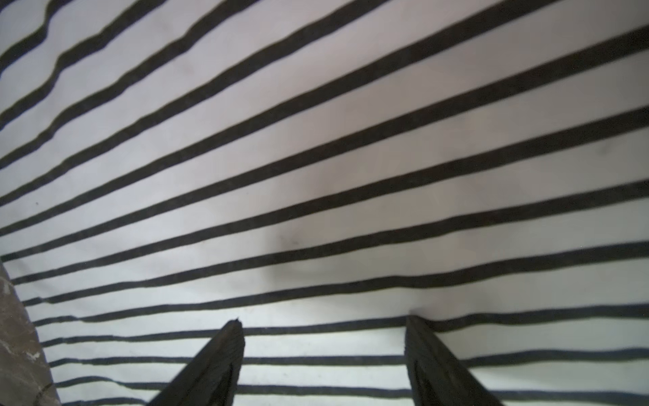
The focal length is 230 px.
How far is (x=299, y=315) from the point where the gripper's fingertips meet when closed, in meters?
0.022

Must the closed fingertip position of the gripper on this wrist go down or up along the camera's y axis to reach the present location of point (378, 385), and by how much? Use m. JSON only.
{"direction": "down", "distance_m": 0.033}

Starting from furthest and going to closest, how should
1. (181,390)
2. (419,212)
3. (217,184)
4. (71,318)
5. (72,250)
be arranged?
(71,318) > (72,250) > (217,184) > (419,212) > (181,390)

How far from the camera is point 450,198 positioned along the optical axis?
80 millimetres

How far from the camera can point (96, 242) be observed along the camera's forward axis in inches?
5.58

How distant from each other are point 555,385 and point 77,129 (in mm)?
246

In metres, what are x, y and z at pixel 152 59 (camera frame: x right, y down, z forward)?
(-0.074, -0.057, 0.098)

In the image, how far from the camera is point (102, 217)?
13.4 cm

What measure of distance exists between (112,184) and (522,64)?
0.185 metres

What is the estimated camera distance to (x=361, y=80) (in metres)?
0.078

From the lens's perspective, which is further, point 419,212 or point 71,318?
point 71,318

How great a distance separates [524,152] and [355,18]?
0.220ft

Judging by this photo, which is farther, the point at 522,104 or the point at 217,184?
the point at 217,184

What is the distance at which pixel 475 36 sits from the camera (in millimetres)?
67

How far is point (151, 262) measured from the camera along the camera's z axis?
0.133 meters

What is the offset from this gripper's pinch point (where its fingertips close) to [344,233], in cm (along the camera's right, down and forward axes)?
(0.8, -3.8, 0.0)

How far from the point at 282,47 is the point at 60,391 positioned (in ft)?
1.160

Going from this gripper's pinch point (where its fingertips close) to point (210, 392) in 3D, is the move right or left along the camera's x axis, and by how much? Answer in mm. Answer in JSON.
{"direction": "left", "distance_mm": 36}

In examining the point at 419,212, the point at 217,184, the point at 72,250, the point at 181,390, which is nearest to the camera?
the point at 181,390

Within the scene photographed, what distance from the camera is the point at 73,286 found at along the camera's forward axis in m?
0.162

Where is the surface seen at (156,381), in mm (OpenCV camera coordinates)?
(-122, 122, 165)

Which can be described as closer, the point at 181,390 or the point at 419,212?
the point at 181,390

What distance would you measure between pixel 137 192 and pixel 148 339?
0.326 ft

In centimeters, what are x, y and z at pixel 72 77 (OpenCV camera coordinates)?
(-12.5, -5.7, 11.3)

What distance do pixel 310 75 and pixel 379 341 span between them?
10.9 cm

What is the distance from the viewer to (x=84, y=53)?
107 mm

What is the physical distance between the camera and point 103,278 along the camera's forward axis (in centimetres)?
15.0
